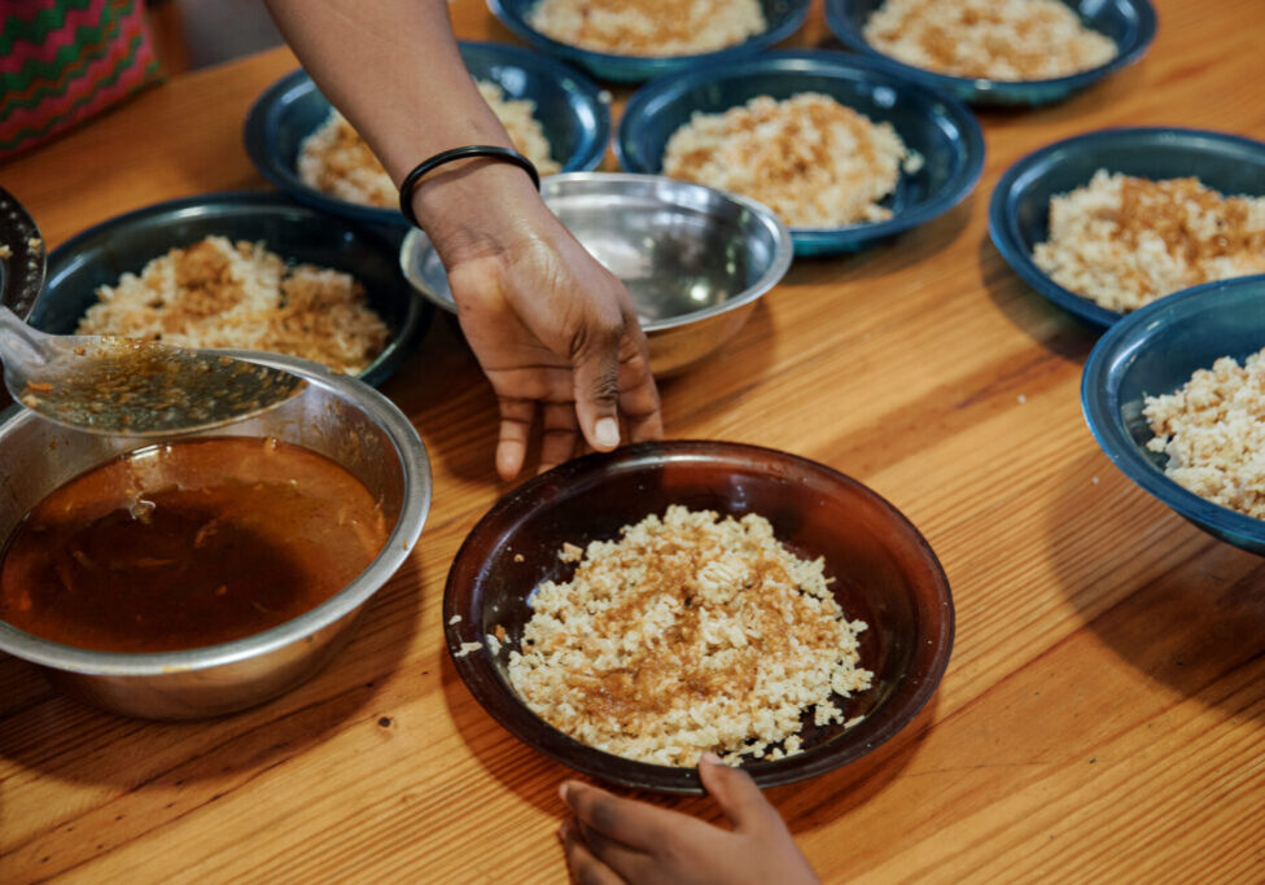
Length of the straight line joining the surface at (695, 283) and the brown ceramic bowl at (735, 489) (cm)? No need to be exact. about 18 centimetres
What's the distance from my viewpoint to the stainless steel bowl at (656, 254) (cm)? No need to be exact. about 95 centimetres
Estimate depth: the plate of rice at (696, 616). Answer in cm. No need to be exact. about 74 centimetres
Let me check the distance from the stainless steel bowl at (656, 254) to the bangle at (451, 157). Answer in cm. No need to be exact. about 17 centimetres
